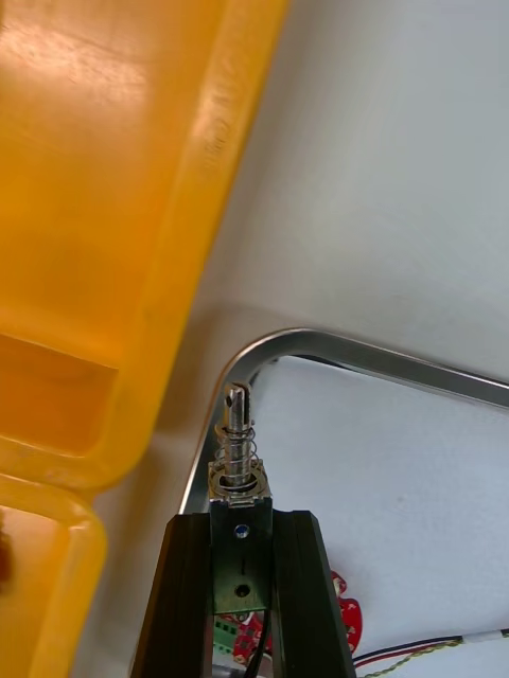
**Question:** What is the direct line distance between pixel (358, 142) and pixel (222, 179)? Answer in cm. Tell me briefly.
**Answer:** Straight line: 9 cm.

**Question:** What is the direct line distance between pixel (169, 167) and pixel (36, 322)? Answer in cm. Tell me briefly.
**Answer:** Straight line: 10 cm.

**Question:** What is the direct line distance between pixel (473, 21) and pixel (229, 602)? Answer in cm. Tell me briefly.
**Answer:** Straight line: 23 cm.

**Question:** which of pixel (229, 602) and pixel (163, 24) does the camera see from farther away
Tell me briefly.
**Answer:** I think pixel (163, 24).

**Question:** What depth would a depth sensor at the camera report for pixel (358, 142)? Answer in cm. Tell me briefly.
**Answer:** That's 18 cm.

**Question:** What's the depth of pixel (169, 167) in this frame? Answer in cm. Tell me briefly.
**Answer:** About 18 cm.

